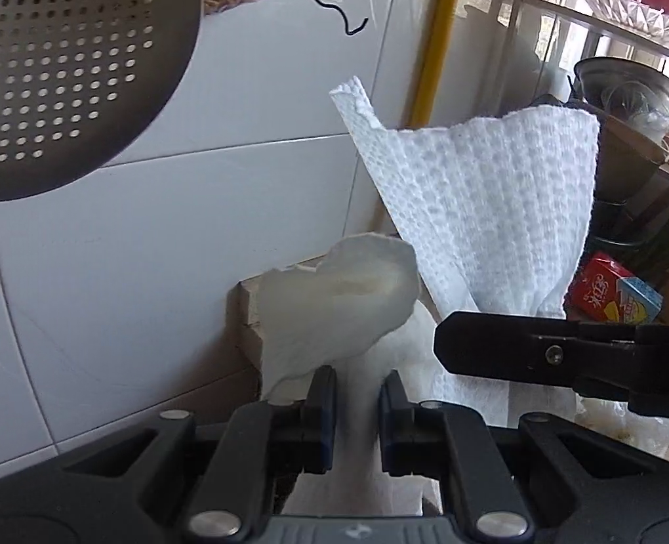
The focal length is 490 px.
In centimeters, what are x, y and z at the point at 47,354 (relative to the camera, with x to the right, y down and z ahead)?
(-22.5, 6.5, 33.0)

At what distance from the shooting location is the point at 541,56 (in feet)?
1.890

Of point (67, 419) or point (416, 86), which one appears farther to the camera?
point (416, 86)

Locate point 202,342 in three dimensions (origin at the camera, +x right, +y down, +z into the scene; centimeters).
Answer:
(-12.4, 6.7, 44.4)

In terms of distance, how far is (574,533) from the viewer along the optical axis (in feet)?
0.179

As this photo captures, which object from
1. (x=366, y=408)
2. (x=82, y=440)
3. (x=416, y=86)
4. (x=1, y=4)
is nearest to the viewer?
(x=366, y=408)

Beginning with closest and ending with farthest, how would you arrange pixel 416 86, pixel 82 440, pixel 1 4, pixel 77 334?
1. pixel 1 4
2. pixel 77 334
3. pixel 82 440
4. pixel 416 86

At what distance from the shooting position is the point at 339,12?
0.345 meters

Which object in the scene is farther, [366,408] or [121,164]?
[121,164]

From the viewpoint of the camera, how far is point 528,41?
20.99 inches

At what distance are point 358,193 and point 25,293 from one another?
1.053ft

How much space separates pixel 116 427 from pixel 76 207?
0.233 metres

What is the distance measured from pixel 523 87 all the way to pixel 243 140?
41.9 cm

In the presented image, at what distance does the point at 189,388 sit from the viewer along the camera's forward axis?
0.461 metres

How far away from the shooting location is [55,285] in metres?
0.309

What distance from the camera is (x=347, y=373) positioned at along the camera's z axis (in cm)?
12.0

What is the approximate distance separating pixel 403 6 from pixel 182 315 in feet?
1.096

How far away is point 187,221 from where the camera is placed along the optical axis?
362 millimetres

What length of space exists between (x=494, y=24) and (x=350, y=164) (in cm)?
24.0

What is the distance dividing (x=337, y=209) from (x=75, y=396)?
0.302 meters

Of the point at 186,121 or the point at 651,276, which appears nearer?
the point at 186,121

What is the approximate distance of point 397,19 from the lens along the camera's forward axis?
0.388 meters

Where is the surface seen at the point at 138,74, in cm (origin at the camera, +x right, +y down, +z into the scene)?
(-9.0, -8.9, 19.5)
